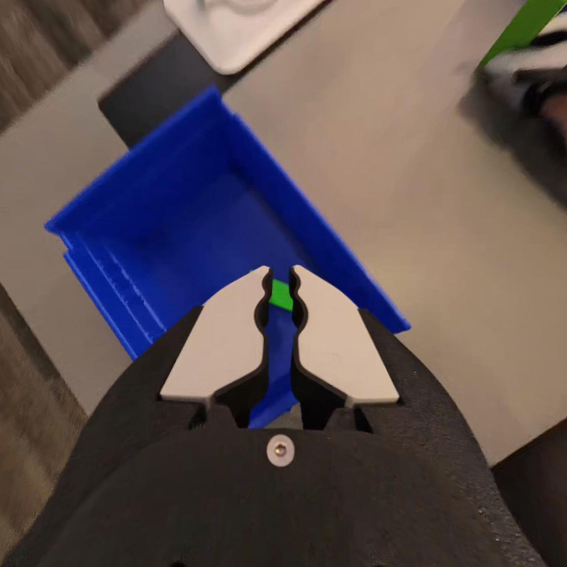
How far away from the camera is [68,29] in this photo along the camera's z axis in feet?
3.900

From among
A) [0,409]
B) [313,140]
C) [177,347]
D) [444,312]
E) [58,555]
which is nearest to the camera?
[58,555]

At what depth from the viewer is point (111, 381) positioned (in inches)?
12.83

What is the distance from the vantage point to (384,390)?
66mm

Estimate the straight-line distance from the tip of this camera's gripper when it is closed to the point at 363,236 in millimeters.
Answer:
194

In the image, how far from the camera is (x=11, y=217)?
1.144ft

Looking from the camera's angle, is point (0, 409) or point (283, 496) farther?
point (0, 409)

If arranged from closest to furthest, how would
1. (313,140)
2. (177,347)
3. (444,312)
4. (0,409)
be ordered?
(177,347)
(444,312)
(313,140)
(0,409)

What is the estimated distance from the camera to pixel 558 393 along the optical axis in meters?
0.272

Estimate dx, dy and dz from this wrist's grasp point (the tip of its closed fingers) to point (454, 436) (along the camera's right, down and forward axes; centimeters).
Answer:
(4.1, 4.4, -8.8)

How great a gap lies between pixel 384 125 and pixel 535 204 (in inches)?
7.97

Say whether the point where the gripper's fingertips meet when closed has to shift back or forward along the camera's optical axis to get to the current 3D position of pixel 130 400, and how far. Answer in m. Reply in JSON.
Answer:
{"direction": "back", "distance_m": 0.083}

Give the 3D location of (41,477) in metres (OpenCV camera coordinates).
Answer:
(-1.150, 0.919, 1.129)

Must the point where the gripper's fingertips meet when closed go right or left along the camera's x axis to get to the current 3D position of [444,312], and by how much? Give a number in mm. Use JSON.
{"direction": "right", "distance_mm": 195}

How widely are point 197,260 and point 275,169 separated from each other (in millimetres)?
164

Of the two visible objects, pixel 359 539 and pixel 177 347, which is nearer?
pixel 359 539

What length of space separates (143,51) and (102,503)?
50.4 cm

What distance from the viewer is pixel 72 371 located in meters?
0.332

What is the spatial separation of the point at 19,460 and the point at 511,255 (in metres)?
1.971

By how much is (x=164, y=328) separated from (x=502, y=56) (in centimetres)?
48.6

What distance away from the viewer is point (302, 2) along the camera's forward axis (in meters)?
0.316

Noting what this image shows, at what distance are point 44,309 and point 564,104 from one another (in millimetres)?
659

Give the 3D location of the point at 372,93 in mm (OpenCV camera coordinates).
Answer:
(115, -246, 307)

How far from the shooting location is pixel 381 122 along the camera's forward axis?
11.99 inches

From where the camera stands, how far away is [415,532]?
0.040 m

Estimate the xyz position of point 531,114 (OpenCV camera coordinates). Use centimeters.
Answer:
(29.0, -19.8, 27.8)

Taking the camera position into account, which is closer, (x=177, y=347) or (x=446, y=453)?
(x=446, y=453)
